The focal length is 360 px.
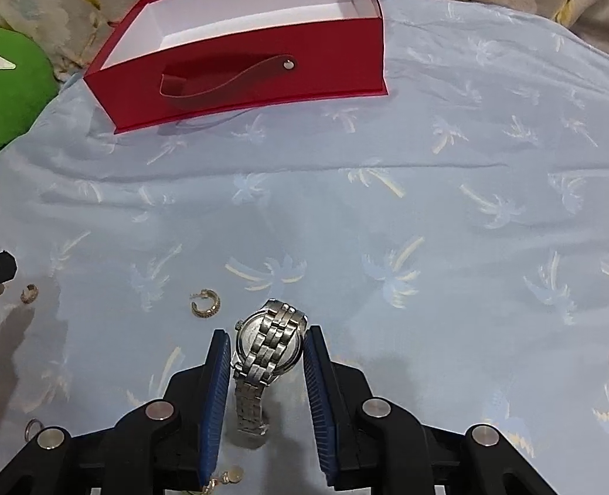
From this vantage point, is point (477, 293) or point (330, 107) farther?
point (330, 107)

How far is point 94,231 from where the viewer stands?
273mm

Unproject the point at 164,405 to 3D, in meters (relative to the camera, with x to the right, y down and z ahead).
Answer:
(-0.031, 0.036, 0.073)

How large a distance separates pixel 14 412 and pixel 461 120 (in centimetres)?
44.3

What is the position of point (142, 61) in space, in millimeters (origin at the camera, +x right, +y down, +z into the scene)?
(-161, -192, 308)

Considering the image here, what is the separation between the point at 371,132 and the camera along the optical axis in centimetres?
31.1

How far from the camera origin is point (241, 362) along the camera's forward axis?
0.119 meters

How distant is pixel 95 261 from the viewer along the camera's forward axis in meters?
0.250

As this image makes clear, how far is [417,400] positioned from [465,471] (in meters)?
0.108

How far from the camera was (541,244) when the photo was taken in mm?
212

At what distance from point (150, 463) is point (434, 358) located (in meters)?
0.156

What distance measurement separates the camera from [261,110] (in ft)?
1.187

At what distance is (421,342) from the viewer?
18.3cm

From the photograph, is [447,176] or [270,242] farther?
[447,176]

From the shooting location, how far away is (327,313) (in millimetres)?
202

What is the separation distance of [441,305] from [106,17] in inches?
25.71

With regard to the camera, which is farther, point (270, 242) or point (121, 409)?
point (270, 242)

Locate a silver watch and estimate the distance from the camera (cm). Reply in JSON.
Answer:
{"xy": [268, 344], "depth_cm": 12.3}
